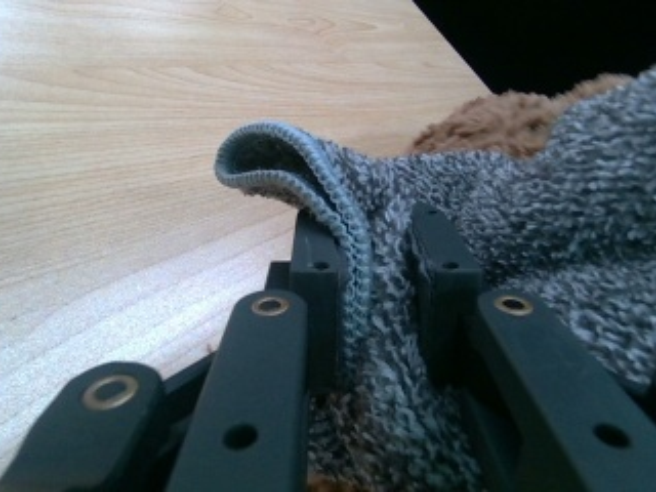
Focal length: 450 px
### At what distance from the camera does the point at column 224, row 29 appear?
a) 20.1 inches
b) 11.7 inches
b

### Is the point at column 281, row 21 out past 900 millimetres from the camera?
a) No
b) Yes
a

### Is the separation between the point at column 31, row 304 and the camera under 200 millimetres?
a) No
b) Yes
b

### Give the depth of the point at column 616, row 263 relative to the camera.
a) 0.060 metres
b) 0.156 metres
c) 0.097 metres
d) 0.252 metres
c

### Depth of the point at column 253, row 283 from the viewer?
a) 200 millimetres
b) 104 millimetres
a

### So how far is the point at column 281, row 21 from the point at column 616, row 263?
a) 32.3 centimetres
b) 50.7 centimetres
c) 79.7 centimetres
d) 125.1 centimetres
a

